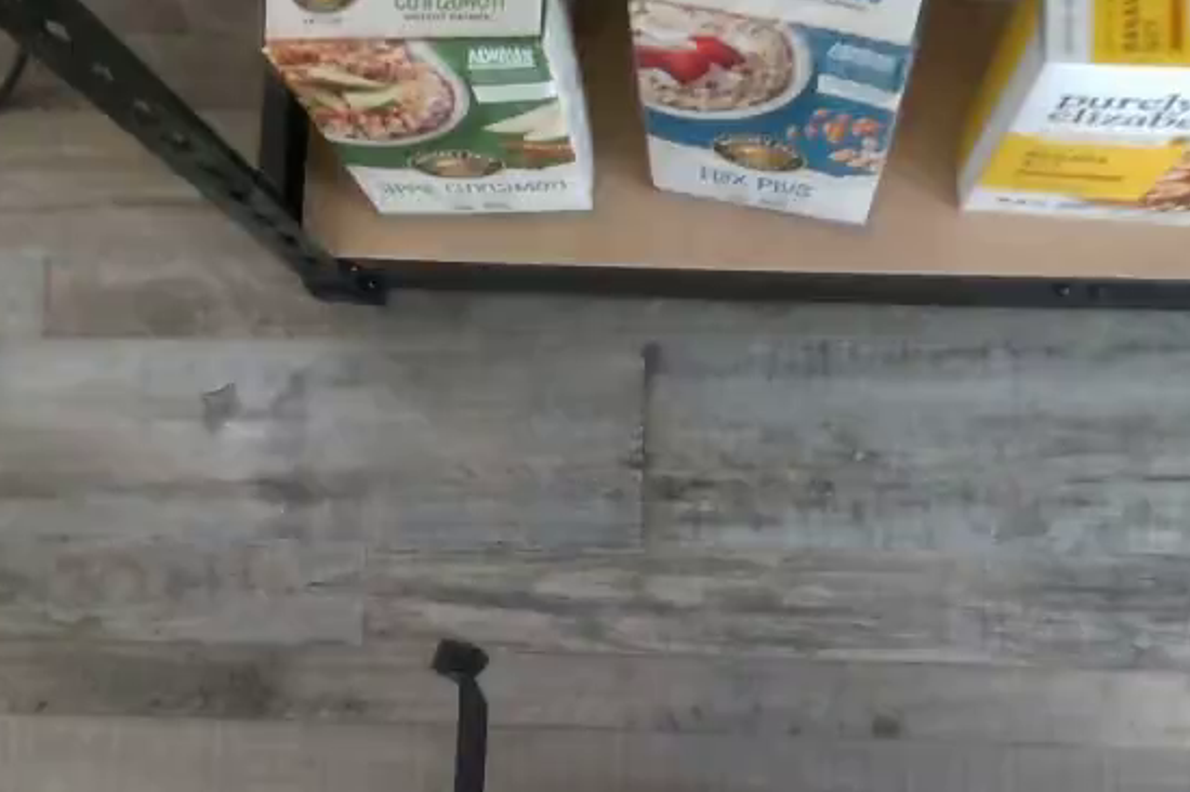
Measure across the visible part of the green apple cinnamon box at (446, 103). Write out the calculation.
Actual size ≈ 13.8 cm
Edges: (301, 103), (583, 103)
Apparent size = 583 − 301 = 282 px
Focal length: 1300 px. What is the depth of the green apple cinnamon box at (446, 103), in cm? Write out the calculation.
Distance = focal length × actual size / apparent size = 1300 × 13.8 / 282 = 63.6 cm
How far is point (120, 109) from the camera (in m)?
0.559
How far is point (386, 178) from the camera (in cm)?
70.9
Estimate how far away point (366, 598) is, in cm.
84.0
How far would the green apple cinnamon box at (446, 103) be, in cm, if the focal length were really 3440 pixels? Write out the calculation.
Distance = focal length × actual size / apparent size = 3440 × 13.8 / 282 = 168.3 cm
